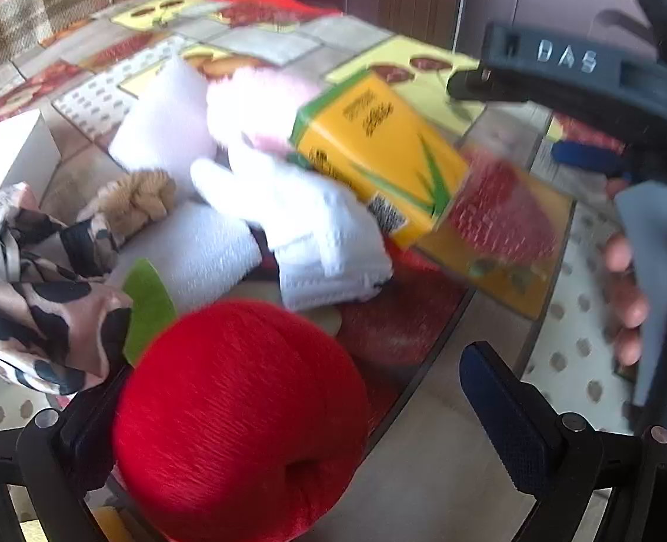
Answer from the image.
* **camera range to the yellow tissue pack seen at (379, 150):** 14.2 cm
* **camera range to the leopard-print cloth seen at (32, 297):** 7.3 cm
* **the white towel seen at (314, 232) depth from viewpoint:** 12.3 cm
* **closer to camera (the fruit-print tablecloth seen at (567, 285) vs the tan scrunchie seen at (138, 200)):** The tan scrunchie
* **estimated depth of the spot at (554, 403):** 12.2 cm
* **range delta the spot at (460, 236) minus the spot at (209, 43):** -12.6 cm
